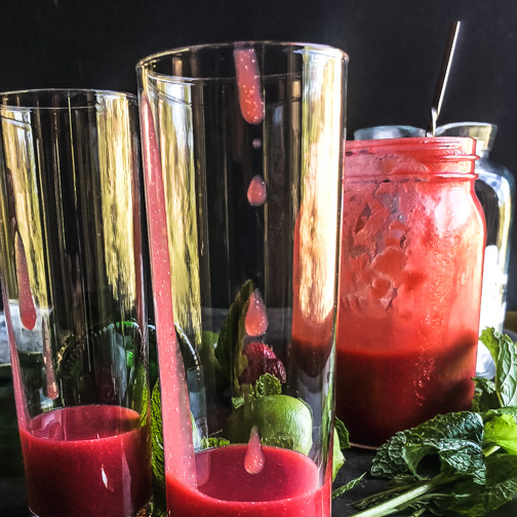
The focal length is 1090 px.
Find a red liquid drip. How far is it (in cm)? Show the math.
Position in the image: (165, 316)
Opposite edges: (144, 97), (181, 479)
Size in the image = √((181 - 144)² + (479 - 97)²) = 384 px
Real size ≈ 11.4 cm
Distance = focal length · real size / size in the image = 1090 · 11.4 / 384 = 32.4 cm
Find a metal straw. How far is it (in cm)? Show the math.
Position in the image: (444, 75)
Opposite edges: (430, 134), (458, 20)
Size in the image = √((458 - 430)² + (134 - 20)²) = 117 px
Real size ≈ 4.9 cm
Distance = focal length · real size / size in the image = 1090 · 4.9 / 117 = 45.6 cm
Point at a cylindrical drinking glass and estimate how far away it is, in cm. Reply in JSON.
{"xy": [244, 321], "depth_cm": 31.0}
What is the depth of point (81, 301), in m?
0.38
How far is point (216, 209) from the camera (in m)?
0.30
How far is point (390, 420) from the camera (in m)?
0.46
